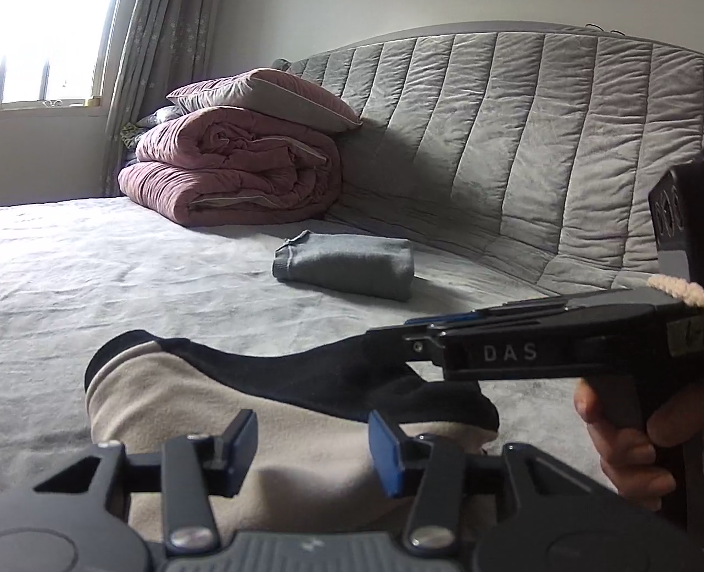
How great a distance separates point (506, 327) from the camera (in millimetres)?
142

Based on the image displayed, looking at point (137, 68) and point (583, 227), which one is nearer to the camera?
point (583, 227)

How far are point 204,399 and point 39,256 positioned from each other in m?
0.565

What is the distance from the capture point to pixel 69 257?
0.547 meters

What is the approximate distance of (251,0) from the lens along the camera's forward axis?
1901 mm

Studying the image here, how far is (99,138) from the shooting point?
6.593 feet

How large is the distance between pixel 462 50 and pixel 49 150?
7.300 ft

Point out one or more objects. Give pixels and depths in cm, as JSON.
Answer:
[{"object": "headboard", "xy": [537, 126], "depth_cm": 80.2}]

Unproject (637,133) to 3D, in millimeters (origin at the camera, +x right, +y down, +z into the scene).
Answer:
(578, -315, 634)

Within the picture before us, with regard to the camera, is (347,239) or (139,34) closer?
(347,239)

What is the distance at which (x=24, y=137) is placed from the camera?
1.703 meters

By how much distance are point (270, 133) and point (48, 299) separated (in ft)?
2.626

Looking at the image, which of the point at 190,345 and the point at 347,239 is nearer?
the point at 190,345

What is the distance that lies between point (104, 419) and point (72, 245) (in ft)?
2.024

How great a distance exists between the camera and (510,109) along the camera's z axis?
85.5 centimetres

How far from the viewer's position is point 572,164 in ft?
2.393

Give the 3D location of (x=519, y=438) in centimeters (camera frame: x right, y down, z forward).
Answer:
(13.0, 11.2, 27.9)

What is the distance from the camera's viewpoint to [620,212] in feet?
2.128
